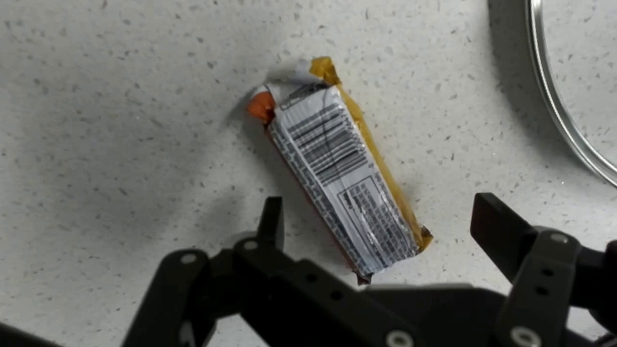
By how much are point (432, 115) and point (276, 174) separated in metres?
0.087

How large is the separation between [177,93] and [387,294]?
5.40 inches

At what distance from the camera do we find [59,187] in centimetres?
19.2

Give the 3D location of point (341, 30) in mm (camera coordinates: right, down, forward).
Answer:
(14, -67, 164)

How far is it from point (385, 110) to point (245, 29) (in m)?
0.078

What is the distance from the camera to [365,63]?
17.1 cm

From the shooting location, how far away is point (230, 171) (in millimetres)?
191

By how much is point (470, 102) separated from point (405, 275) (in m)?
0.110

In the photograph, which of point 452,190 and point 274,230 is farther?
point 452,190

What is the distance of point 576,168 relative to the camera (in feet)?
0.636

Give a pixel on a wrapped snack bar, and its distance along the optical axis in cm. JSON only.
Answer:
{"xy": [342, 179], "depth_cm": 16.4}

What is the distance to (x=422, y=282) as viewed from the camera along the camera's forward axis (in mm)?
222

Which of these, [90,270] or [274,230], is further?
[90,270]

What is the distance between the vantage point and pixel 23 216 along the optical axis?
7.82 inches

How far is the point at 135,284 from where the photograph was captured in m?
0.217

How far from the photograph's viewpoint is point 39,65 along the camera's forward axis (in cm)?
16.8

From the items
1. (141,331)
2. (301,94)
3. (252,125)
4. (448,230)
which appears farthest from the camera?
(448,230)

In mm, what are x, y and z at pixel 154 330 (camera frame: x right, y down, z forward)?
(-36, 37, 82)
